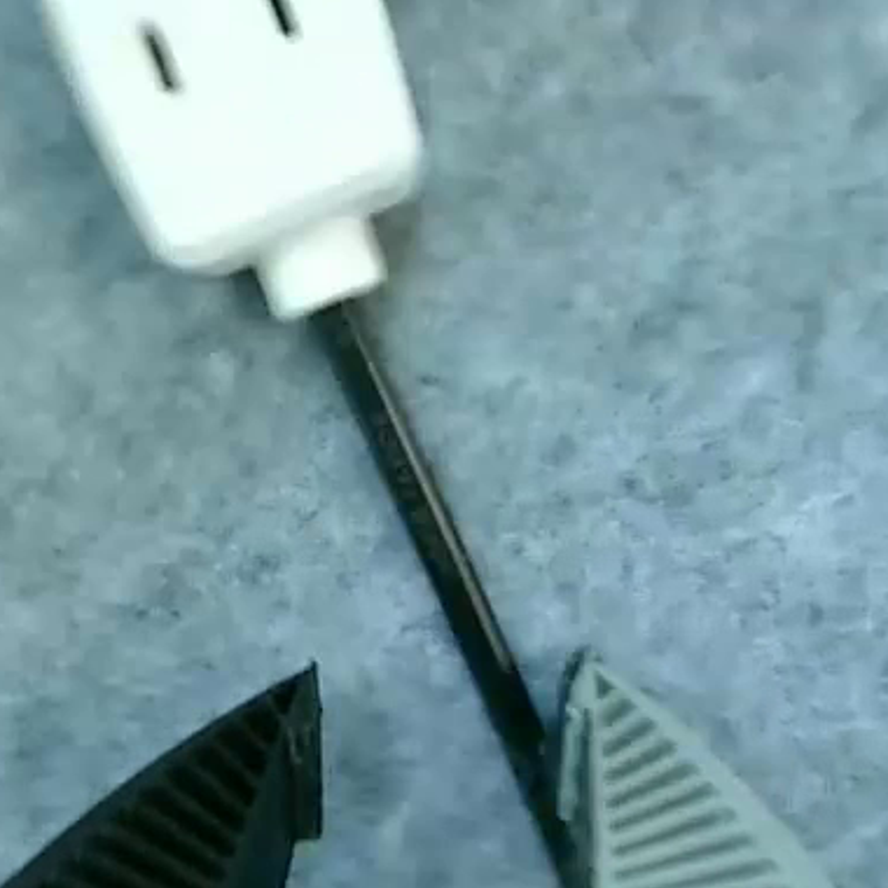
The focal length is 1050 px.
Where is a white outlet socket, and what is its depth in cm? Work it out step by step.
Pixel: (244, 127)
Edges: (101, 158), (421, 158)
Size in the image = 421 - 101 = 320 px
Actual size ≈ 2.9 cm
Distance from the camera = focal length · actual size / size in the image = 1050 · 2.9 / 320 = 9.5 cm
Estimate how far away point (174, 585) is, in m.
0.12
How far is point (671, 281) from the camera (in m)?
0.11
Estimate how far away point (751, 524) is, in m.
0.11
